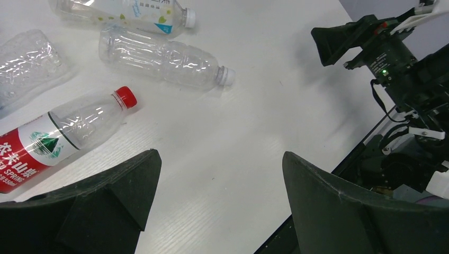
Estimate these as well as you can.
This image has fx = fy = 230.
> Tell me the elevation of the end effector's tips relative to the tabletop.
about 24.5 cm
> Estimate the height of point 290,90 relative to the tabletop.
about 0.0 cm
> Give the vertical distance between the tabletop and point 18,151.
about 6.2 cm
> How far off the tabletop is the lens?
about 38.8 cm
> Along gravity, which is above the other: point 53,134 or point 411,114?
point 411,114
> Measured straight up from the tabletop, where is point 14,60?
about 3.8 cm
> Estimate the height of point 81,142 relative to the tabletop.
about 4.1 cm
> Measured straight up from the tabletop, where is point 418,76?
about 19.3 cm
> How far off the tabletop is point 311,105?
about 0.0 cm
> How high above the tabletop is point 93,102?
about 3.7 cm
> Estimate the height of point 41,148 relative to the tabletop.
about 6.0 cm
